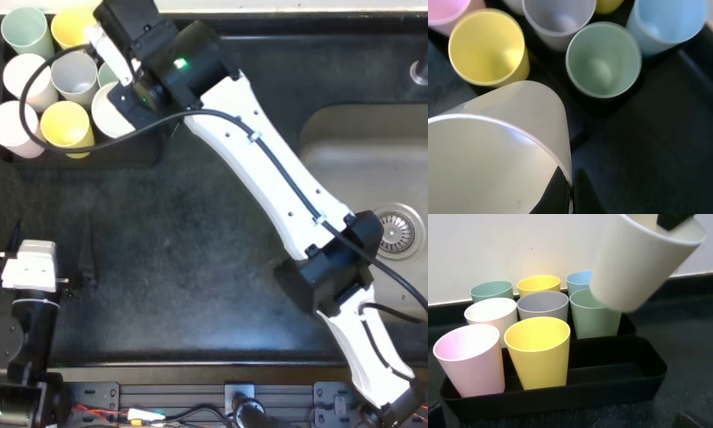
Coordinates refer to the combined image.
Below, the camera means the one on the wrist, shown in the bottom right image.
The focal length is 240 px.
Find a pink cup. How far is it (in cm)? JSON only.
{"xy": [468, 358], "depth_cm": 24.5}
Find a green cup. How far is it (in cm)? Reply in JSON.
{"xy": [594, 313], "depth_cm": 32.0}
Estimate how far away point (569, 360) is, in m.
0.342
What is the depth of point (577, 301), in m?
0.368
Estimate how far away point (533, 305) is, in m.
0.378
